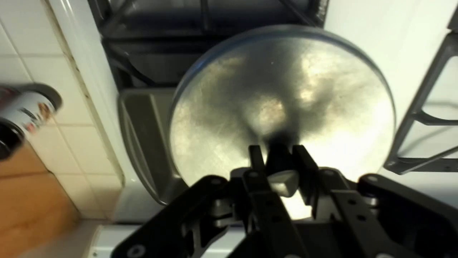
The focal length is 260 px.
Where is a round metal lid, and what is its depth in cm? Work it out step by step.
Position in the image: (285, 85)
Edge pixels: (172, 107), (392, 100)
Apparent span = √((392 - 172)² + (107 - 100)²) = 220 px
Physical span ≈ 12.8 cm
Depth = focal length · physical span / apparent span = 260 · 12.8 / 220 = 15.1 cm
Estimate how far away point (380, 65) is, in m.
0.34
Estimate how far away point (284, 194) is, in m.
0.14
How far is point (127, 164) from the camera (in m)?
0.46
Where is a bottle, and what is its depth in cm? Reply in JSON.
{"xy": [30, 106], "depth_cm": 33.0}
